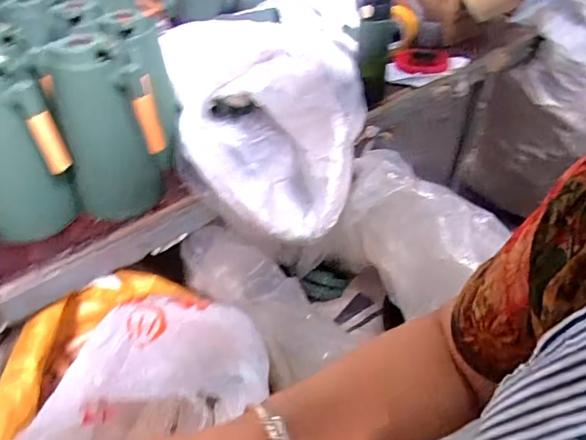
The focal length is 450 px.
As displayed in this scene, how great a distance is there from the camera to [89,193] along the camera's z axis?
2.355 ft

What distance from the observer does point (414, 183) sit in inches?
29.36

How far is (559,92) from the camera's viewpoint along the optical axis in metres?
1.284

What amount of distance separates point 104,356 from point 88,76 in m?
0.364

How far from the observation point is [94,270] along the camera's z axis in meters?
0.653

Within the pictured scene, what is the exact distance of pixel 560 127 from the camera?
52.09 inches

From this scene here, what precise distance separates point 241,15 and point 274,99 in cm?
46.4

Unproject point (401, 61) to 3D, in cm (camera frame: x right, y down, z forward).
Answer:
(26.4, -39.3, 113.4)

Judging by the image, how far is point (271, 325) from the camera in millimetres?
685

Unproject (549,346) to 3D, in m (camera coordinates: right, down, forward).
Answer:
(0.134, 0.066, 0.251)

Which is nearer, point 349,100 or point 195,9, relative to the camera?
point 349,100

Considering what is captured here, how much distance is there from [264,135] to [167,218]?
263mm

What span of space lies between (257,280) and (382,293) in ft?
1.316

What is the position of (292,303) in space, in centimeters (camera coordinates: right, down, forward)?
(-0.4, 13.3, 72.1)

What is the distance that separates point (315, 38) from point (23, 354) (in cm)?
117.5

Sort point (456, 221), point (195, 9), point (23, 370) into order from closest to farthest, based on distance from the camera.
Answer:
point (23, 370) → point (456, 221) → point (195, 9)

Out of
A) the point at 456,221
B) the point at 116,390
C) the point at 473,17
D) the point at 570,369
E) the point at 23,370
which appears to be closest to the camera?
the point at 570,369

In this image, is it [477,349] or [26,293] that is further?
[26,293]

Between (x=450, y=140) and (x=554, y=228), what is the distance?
194.5 cm

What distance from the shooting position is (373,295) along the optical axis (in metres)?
1.067

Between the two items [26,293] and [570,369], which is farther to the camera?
[26,293]

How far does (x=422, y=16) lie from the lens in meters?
1.189

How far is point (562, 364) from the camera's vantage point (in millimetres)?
234
